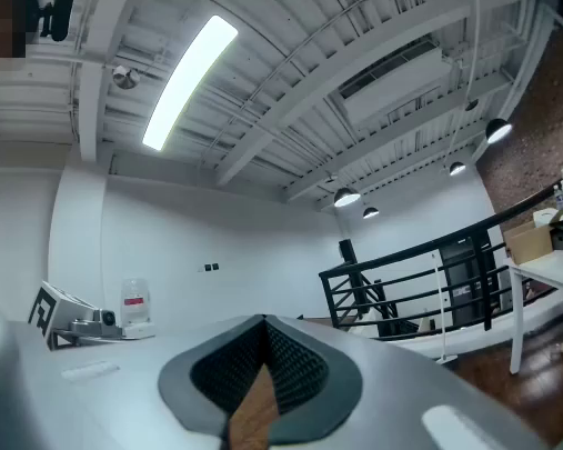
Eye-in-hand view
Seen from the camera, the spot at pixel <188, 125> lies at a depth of 1.7 m.
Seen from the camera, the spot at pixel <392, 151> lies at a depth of 3.6 m.
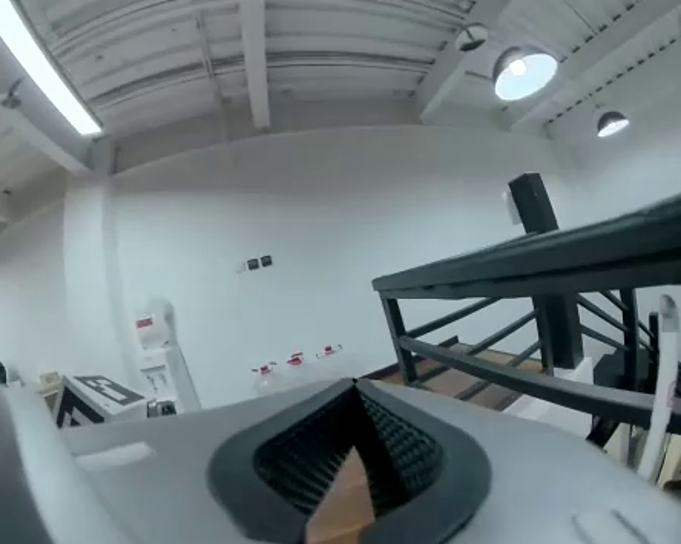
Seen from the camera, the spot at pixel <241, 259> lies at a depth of 2.0 m.
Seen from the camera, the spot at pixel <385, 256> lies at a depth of 2.2 m.
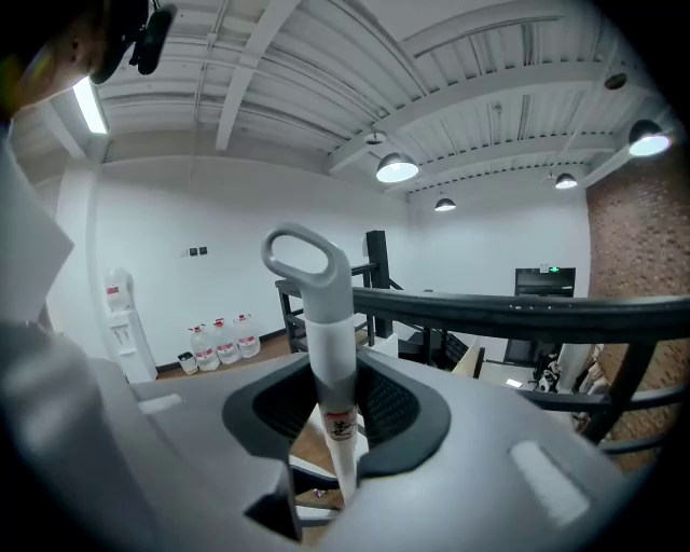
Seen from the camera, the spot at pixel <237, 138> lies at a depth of 1.7 m.
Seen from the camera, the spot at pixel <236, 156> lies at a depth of 1.7 m.
